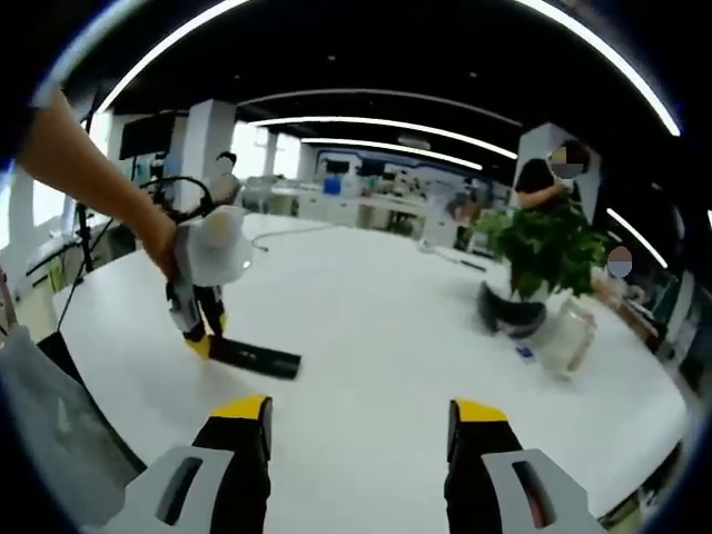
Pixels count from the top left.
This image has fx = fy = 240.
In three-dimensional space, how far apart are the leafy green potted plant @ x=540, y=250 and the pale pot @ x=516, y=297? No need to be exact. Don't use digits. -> fourteen centimetres
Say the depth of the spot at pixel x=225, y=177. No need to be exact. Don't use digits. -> one hundred eighty-two centimetres
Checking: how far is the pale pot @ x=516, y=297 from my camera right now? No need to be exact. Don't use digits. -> forty-eight centimetres
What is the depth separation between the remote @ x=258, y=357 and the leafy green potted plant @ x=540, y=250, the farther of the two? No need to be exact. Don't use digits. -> nine centimetres
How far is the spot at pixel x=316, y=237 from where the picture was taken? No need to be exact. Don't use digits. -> ninety-one centimetres
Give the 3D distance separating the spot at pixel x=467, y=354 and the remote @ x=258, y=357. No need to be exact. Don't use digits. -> thirty-four centimetres
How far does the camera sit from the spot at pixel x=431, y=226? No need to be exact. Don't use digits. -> two hundred fifty-three centimetres
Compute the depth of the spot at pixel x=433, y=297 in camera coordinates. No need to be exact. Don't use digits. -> fifty-six centimetres
